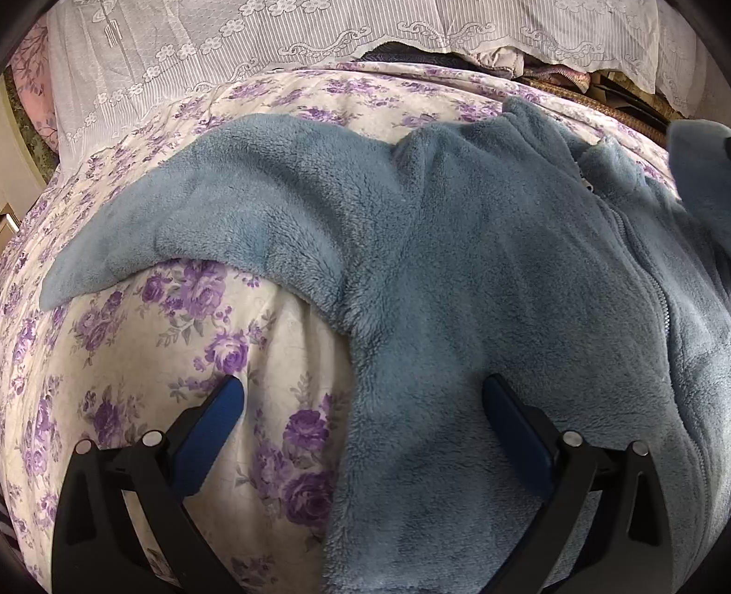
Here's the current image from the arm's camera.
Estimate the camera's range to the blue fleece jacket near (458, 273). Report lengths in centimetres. 11.2
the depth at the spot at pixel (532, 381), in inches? 3.4
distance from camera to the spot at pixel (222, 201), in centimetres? 13.2
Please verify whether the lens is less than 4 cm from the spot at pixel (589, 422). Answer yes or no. no
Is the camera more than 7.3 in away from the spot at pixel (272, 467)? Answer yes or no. no
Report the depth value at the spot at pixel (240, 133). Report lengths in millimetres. 144
